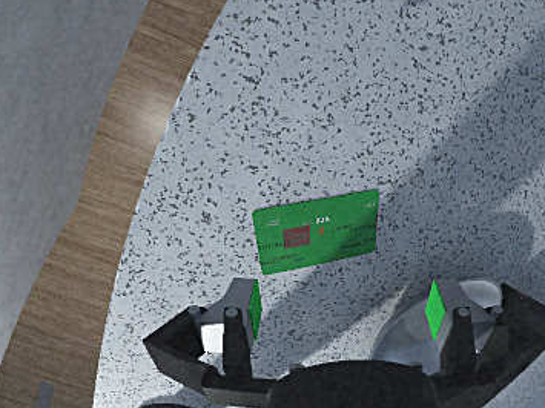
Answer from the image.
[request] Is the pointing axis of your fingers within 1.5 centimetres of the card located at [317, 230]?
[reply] no
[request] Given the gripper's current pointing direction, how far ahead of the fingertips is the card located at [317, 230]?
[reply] ~8.7 centimetres
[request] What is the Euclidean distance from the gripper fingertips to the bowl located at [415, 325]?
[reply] ~21.2 centimetres
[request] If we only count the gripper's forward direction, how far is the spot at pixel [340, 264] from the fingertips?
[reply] ~9.3 centimetres
